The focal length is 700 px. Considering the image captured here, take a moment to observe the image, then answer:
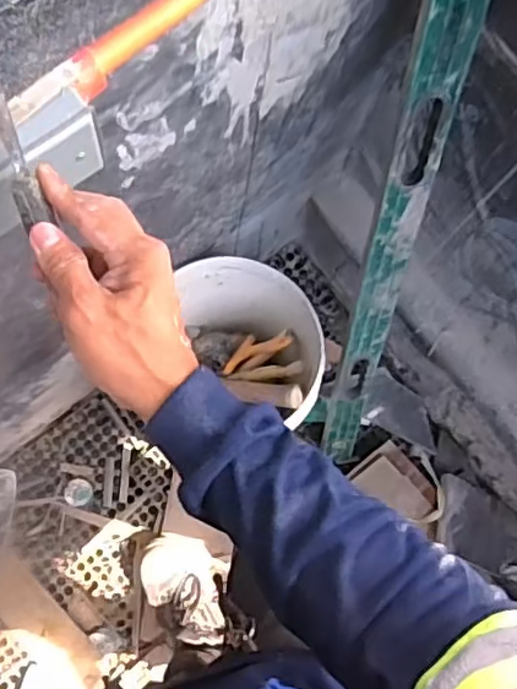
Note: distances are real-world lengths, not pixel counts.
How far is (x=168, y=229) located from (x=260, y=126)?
0.577 feet

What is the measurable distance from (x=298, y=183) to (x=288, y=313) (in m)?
0.202

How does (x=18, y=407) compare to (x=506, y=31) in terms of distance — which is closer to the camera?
(x=506, y=31)

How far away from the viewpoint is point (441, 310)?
121.6 centimetres

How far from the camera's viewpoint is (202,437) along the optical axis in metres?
0.368

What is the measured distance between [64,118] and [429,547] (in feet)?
1.085

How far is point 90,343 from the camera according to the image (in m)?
0.369

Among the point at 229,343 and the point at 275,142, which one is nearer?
the point at 275,142

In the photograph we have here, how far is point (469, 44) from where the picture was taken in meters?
0.720

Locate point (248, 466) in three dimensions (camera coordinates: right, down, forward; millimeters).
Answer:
(-6, 66, 369)

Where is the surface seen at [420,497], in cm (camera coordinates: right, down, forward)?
(30.0, 28.6, 130.0)

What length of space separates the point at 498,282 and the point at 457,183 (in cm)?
17.0

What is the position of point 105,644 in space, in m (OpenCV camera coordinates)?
(-0.297, 0.584, 1.303)

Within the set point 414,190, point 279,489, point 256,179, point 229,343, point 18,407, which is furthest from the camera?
point 229,343

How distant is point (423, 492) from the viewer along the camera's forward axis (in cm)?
129.3

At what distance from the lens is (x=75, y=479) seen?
134.6 cm

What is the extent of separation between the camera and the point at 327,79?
83.0 centimetres

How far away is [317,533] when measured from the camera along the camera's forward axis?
1.169ft

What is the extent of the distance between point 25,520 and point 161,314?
1077 millimetres

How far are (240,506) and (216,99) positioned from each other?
1.476 ft

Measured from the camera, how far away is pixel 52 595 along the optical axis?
4.288 ft

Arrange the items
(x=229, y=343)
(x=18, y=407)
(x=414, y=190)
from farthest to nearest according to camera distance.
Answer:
(x=229, y=343) > (x=18, y=407) > (x=414, y=190)

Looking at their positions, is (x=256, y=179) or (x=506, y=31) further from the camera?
(x=256, y=179)
